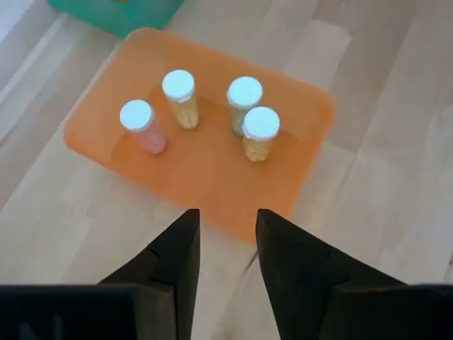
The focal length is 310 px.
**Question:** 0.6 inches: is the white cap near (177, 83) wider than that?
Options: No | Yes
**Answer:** Yes

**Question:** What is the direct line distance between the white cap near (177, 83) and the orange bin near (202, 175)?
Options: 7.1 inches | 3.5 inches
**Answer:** 3.5 inches

